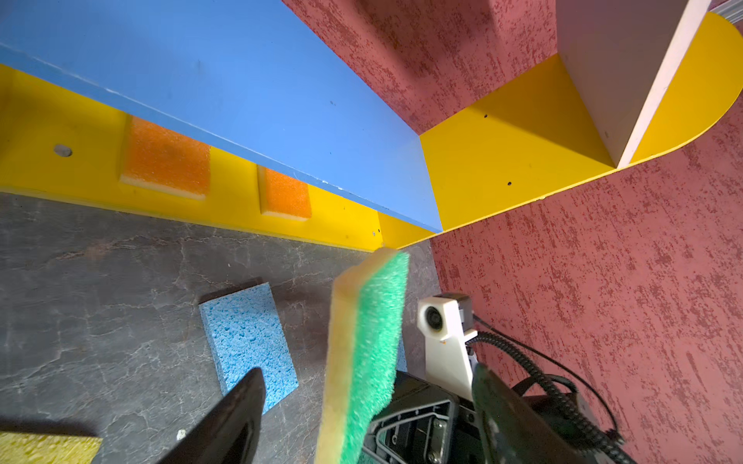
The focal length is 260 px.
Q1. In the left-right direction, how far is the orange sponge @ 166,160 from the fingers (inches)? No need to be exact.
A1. left: 7

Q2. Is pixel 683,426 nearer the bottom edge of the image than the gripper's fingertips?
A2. yes

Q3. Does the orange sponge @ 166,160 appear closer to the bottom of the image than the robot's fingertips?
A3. no

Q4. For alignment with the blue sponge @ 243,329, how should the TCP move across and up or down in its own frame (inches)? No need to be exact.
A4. left: 5; down: 5

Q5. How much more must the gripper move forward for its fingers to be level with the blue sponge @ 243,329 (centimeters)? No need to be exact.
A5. 14

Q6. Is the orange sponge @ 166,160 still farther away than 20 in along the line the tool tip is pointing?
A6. no

